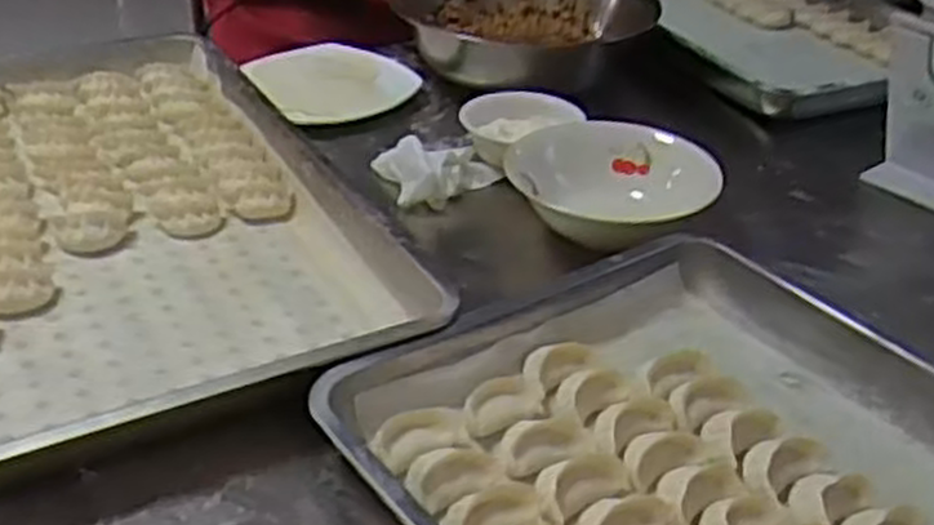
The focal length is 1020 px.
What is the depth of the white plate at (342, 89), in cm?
103.6
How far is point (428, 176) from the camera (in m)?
0.871
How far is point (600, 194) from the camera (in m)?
0.820
